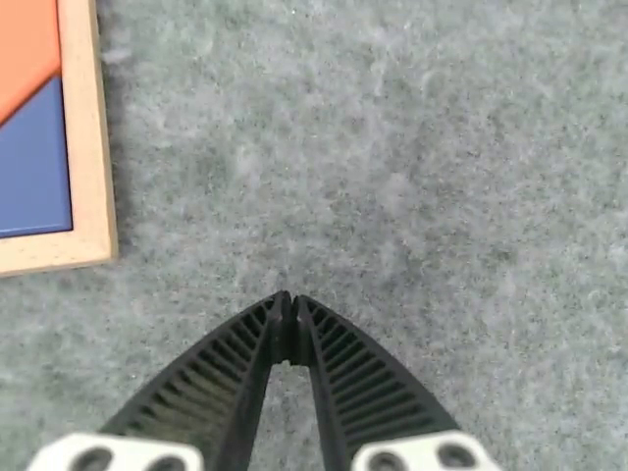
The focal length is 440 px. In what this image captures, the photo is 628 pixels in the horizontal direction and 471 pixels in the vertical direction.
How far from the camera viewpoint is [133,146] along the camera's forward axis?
0.151 metres

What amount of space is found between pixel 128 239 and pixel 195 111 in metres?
0.051

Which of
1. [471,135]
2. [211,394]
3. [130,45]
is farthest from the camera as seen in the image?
[471,135]

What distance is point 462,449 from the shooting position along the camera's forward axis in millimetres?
76

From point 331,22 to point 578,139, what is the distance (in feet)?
0.376

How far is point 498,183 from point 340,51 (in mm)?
81

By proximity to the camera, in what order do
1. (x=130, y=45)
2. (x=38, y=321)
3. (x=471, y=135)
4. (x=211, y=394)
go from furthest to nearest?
(x=471, y=135) → (x=130, y=45) → (x=38, y=321) → (x=211, y=394)

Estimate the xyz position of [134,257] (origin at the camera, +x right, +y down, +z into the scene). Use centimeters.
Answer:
(-6.1, 0.7, 14.5)

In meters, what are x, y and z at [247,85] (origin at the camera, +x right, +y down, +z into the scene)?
(-0.028, -0.055, 0.163)

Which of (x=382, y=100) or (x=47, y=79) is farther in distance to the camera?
(x=382, y=100)

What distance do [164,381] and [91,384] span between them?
0.060 metres

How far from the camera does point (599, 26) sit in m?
0.203

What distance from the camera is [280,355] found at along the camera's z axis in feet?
0.393

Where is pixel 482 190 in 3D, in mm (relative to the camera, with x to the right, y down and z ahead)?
(63, -18, 175)

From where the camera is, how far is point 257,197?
0.513 ft

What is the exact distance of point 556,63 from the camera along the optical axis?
194 millimetres

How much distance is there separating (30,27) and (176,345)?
0.110m

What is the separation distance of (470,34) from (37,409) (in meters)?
0.208

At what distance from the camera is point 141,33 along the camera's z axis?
0.521 feet

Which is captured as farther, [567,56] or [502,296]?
[567,56]

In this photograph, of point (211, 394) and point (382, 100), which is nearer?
point (211, 394)

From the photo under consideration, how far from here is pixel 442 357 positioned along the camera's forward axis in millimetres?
159

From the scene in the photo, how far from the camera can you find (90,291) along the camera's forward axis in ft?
0.460
